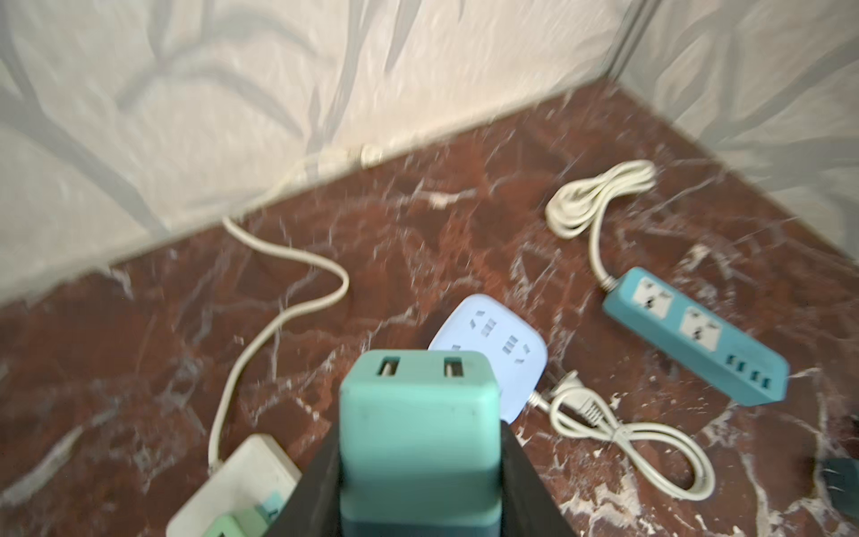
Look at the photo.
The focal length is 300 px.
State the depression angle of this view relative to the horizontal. 61°
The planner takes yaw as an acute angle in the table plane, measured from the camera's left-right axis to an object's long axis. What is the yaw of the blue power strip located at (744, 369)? 39°
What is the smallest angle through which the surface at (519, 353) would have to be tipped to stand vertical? 88°
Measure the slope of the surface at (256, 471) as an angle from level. 2°
